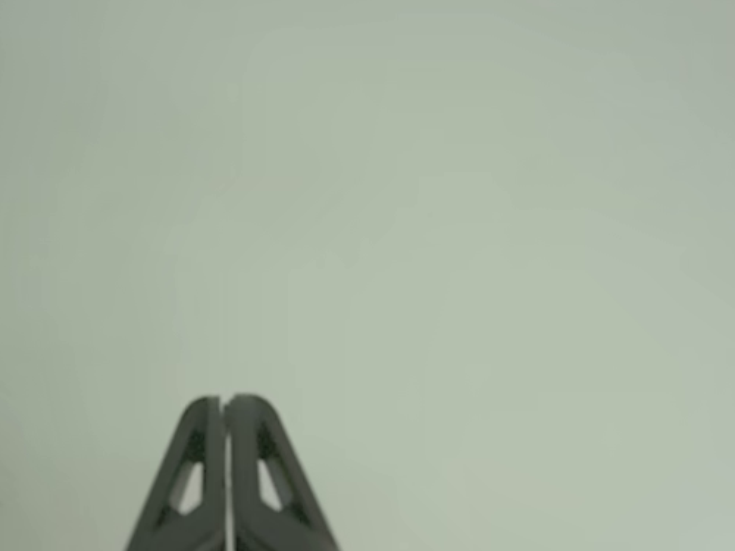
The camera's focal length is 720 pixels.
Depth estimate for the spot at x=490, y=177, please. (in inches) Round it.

The depth is 29 in.

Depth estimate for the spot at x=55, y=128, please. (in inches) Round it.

The depth is 25 in.

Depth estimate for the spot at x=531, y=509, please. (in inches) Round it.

The depth is 35 in.

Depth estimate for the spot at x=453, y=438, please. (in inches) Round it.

The depth is 33 in.

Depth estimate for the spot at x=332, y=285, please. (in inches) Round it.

The depth is 29 in.

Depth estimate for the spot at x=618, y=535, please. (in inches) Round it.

The depth is 36 in.

